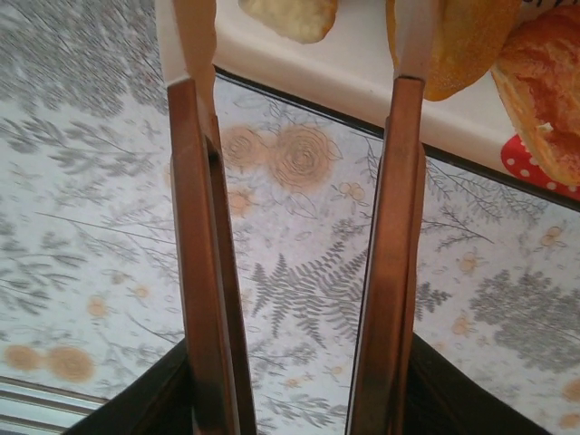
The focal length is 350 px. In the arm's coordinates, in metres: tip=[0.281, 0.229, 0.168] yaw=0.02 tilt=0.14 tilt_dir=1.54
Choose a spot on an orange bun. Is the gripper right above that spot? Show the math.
Orange bun: pixel (467, 37)
Where the gripper would land: (294, 193)
Error right in the picture ~ 0.090 m
Error up in the picture ~ 0.091 m
Picture right, in the arm's axes = (cos(yaw), sin(yaw)) = (cos(0.02), sin(0.02)) = (1.000, 0.020)
Picture up, in the arm's axes = (-sin(yaw), cos(yaw)) = (-0.020, 1.000)
Move = error right * picture right + error up * picture up = 0.090 * (1.000, 0.020) + 0.091 * (-0.020, 1.000) = (0.088, 0.093) m
New position = tip + move = (0.281, 0.229) + (0.088, 0.093) = (0.369, 0.322) m
Distance to move = sqrt(0.088**2 + 0.093**2) = 0.128 m
Lined up (within 0.02 m)? 0.128 >= 0.02, so no
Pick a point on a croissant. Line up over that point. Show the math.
Croissant: pixel (544, 90)
Where the gripper would land: (294, 193)
Error right in the picture ~ 0.143 m
Error up in the picture ~ 0.065 m
Picture right, in the arm's axes = (cos(yaw), sin(yaw)) = (cos(0.02), sin(0.02)) = (1.000, 0.020)
Picture up, in the arm's axes = (-sin(yaw), cos(yaw)) = (-0.020, 1.000)
Move = error right * picture right + error up * picture up = 0.143 * (1.000, 0.020) + 0.065 * (-0.020, 1.000) = (0.142, 0.068) m
New position = tip + move = (0.281, 0.229) + (0.142, 0.068) = (0.423, 0.297) m
Distance to move = sqrt(0.142**2 + 0.068**2) = 0.157 m
Already lined up (within 0.02 m)? 0.157 >= 0.02, so no
